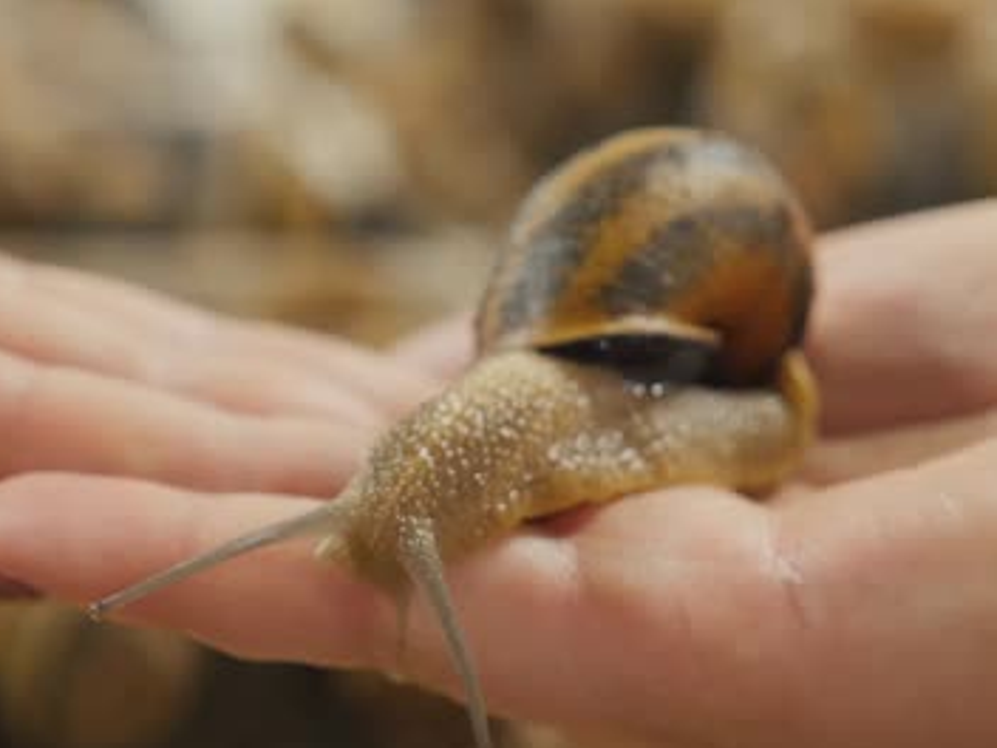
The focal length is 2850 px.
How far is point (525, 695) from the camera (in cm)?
21.5
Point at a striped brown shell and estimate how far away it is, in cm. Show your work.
Position in the image: (655, 256)
Edges: (497, 264), (808, 250)
Size in the image = √((808 − 497)² + (264 − 250)²) = 311 px
Actual size ≈ 2.8 cm
Distance from the camera = focal length × actual size ÷ size in the image = 2850 × 2.8 ÷ 311 = 25.7 cm
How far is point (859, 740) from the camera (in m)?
0.21
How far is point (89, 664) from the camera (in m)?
0.30
